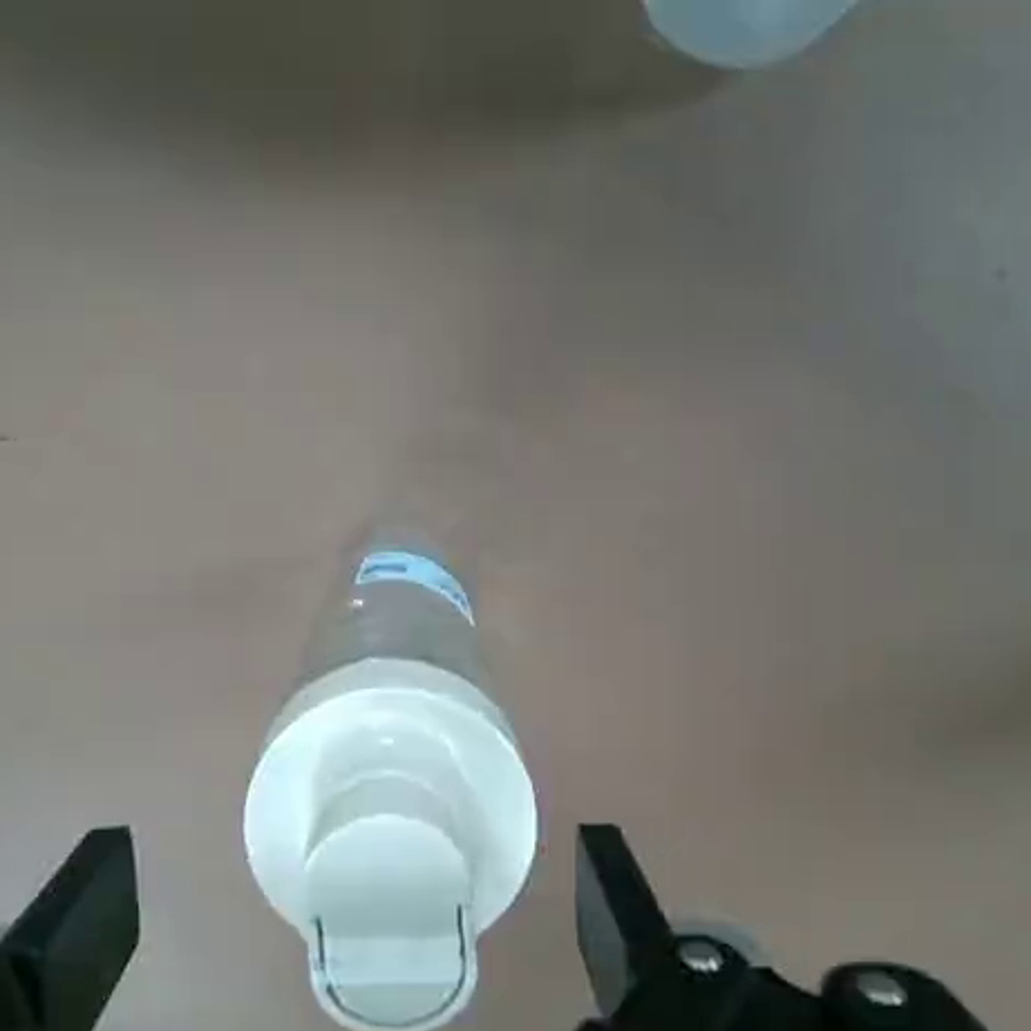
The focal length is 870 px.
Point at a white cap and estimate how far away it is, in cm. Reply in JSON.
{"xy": [390, 817], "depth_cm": 13.6}
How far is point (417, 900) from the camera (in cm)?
13.8
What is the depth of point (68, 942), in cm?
11.7
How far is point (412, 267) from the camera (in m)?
0.37
